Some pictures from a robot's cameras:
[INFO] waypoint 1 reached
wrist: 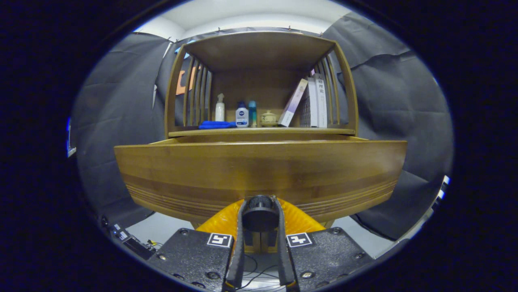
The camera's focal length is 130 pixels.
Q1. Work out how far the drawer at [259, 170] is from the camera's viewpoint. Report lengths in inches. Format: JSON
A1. {"value_in": 5.7}

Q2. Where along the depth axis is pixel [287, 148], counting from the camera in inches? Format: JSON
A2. {"value_in": 5.5}

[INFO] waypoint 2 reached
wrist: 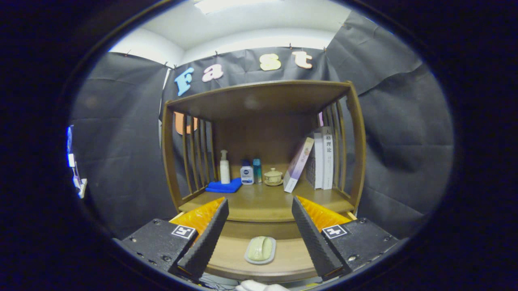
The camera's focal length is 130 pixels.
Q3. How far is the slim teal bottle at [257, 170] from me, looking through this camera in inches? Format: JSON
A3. {"value_in": 23.9}

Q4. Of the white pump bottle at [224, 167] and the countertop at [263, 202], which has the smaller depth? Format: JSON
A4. {"value": "countertop"}

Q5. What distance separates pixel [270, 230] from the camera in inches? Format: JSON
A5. {"value_in": 11.1}

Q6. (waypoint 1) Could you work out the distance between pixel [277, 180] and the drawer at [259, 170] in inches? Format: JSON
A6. {"value_in": 1.0}

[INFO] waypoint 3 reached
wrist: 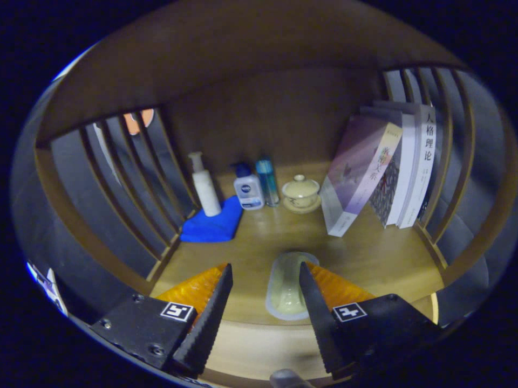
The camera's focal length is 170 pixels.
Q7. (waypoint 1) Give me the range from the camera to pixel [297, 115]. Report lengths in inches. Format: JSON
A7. {"value_in": 25.2}

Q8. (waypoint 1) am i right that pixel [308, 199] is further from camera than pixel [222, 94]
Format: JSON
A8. {"value": false}

